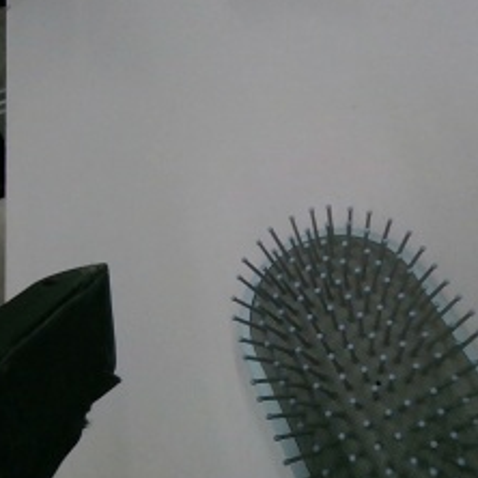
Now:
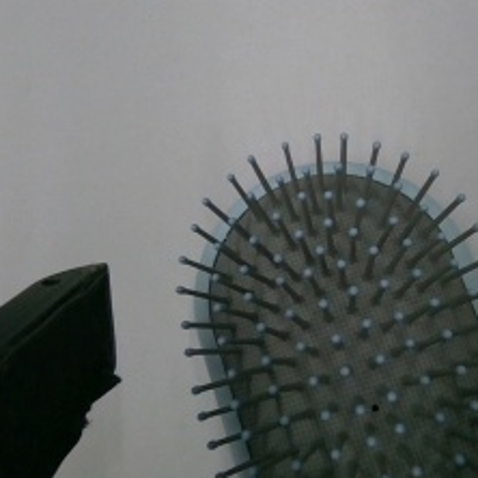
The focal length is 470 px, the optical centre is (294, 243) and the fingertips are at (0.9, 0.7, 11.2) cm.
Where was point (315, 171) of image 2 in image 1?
[316, 227]
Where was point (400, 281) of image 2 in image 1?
[390, 310]
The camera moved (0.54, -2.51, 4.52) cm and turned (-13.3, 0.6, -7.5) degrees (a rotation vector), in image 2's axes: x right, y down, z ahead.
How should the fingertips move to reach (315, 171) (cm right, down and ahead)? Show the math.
Same point in image 1: (316, 227)
Lens distortion: small
Without the rotation = (316, 227) rotated by (13.3, -0.6, 7.5) degrees = (321, 118)
Shift in y = 118 - 171 = -53 px
Pixels from centre = 118 - 243 = -125 px
Depth = (focal length * move down - pixels from centre * move ahead) / shift = (470 * (-2.51) - (-125) * 4.52) / (-53) = (-1179.7 - (-565)) / (-53) = -614.7 / (-53) = 11.6 cm
Right of the camera = (x - centre x) * depth / focal length = (315 - 294) * 11.6 / 470 = 0.5 cm
Down from the camera = (y - centre y) * depth / focal length = (171 - 243) * 11.6 / 470 = -1.8 cm
From the fingertips = (right, down, depth) - fingertips = (0.5, -1.8, 11.6) - (0.9, 0.7, 11.2) = (-0.4, -2.5, 0.4) cm
Between the fingers? no
